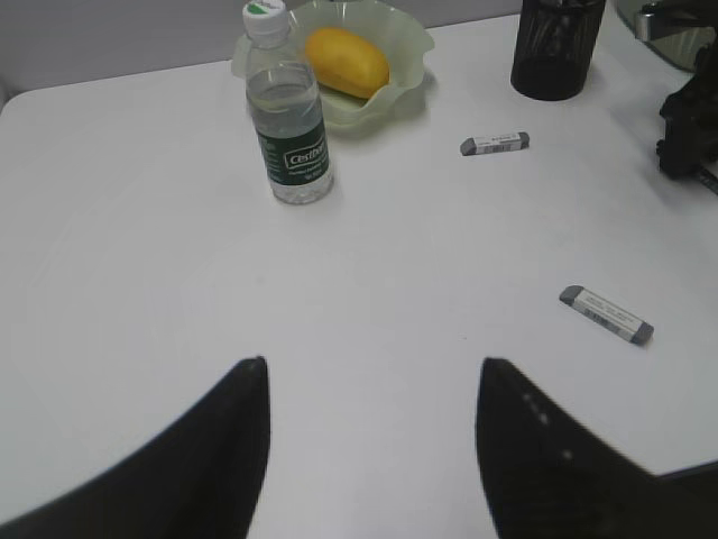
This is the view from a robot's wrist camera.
[request] In the left-right direction, how far is the grey-and-white eraser at pixel (591, 305) from the fingers, in m? Answer in JSON. Use signs: + is right.
[reply] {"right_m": 0.17}
[request] How far away from the viewer does the grey-and-white eraser at pixel (591, 305) sit, in m? Answer in JSON.
[reply] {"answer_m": 0.41}
